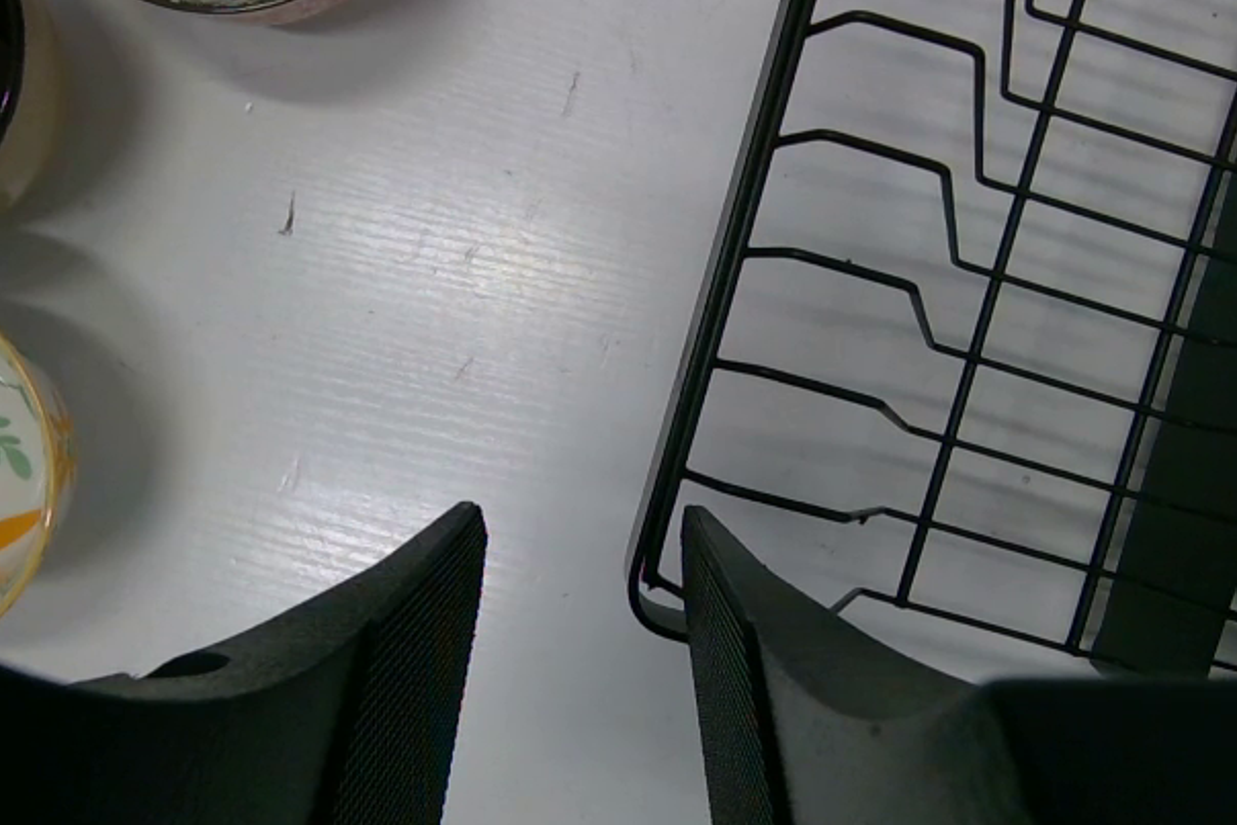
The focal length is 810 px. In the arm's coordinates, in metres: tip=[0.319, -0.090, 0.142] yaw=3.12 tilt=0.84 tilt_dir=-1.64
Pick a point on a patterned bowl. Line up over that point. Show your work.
Patterned bowl: at (15, 430)
Going straight down, the gripper lands at: (576, 459)
Error right in the picture ~ -0.191 m
Error up in the picture ~ 0.009 m
Picture right, in the arm's axes = (cos(yaw), sin(yaw)) = (cos(3.12), sin(3.12)) = (-1.000, 0.022)
Picture up, in the arm's axes = (-sin(yaw), cos(yaw)) = (-0.022, -1.000)
Move = error right * picture right + error up * picture up = -0.191 * (-1.000, 0.022) + 0.009 * (-0.022, -1.000) = (0.191, -0.013) m
Goal = tip + move = (0.319, -0.090) + (0.191, -0.013) = (0.510, -0.103) m
Distance to move = sqrt(0.191**2 + (-0.013)**2) = 0.191 m
Already lined up (within 0.02 m)? 0.191 >= 0.02, so no
